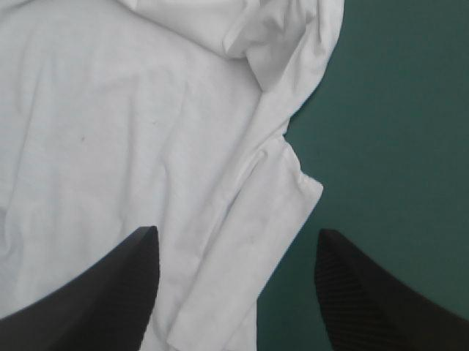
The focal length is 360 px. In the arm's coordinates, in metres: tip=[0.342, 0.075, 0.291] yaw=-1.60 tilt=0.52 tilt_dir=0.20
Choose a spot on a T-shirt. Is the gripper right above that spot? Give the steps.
T-shirt: pixel (110, 109)
Where the gripper would land: (263, 228)
Offset right in the image ≈ -0.154 m
Offset up in the image ≈ 0.114 m
Image right, in the arm's axes = (cos(yaw), sin(yaw)) = (cos(-1.60), sin(-1.60)) = (-0.029, -1.000)
Image up, in the arm's axes = (-sin(yaw), cos(yaw)) = (1.000, -0.029)
Move = offset right × image right + offset up × image up = -0.154 × (-0.029, -1.000) + 0.114 × (1.000, -0.029) = (0.118, 0.151) m
Target = tip + move = (0.342, 0.075) + (0.118, 0.151) = (0.460, 0.226) m
Length of the move = √(0.118² + 0.151²) = 0.192 m
Lined up (within 0.02 m)? 0.192 ≥ 0.02, so no
